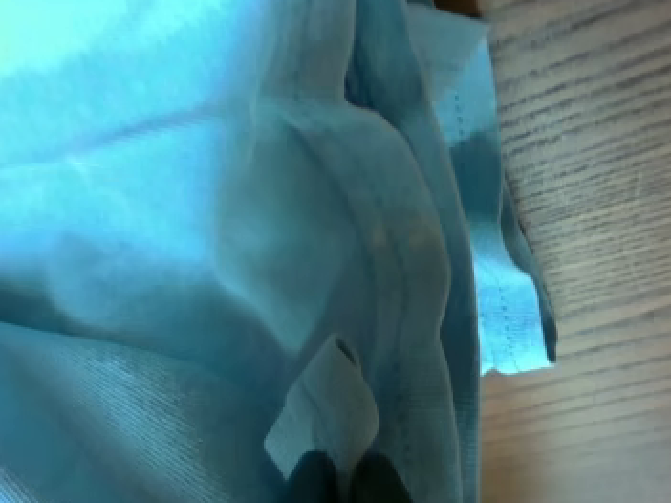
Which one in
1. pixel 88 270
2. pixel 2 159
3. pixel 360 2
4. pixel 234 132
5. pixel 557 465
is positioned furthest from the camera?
pixel 557 465

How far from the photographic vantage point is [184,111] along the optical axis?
146mm

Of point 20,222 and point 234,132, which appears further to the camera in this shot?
point 20,222

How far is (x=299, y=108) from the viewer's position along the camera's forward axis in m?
0.13

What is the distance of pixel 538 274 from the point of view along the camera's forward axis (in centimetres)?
17.8

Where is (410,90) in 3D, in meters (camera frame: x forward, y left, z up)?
(0.131, -0.016, 0.034)

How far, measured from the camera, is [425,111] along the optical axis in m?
0.13

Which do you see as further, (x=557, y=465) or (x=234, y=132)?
(x=557, y=465)

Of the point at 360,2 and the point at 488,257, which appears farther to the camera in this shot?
the point at 488,257

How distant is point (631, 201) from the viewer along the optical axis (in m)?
0.16

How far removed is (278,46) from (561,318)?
0.402 feet

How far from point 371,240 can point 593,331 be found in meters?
0.10

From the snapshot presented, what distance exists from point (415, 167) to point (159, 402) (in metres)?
0.12

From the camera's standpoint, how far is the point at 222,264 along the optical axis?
0.557ft

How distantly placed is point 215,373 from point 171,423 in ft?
0.09

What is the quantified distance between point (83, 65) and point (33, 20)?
0.01 meters

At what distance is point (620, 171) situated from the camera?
155 millimetres

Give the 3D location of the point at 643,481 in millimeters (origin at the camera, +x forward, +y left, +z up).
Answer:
(254, -128, -95)

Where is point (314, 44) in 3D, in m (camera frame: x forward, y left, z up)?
(0.126, 0.004, 0.042)

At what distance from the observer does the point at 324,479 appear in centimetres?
8.2

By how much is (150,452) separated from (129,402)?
21 mm

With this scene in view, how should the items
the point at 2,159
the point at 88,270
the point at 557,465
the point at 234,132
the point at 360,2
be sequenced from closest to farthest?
the point at 360,2
the point at 234,132
the point at 2,159
the point at 88,270
the point at 557,465

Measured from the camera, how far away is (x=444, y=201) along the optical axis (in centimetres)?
14.1
